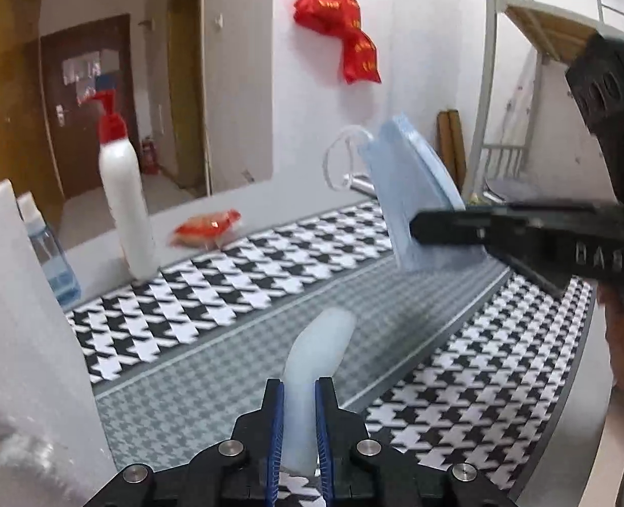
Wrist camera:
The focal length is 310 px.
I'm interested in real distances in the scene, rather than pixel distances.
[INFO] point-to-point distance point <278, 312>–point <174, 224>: 23.5 centimeters
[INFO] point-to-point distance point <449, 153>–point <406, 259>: 235.8 centimeters
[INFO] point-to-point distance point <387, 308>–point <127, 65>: 385.0 centimeters
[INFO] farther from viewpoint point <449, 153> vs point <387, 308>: point <449, 153>
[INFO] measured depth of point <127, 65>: 260.1 centimeters
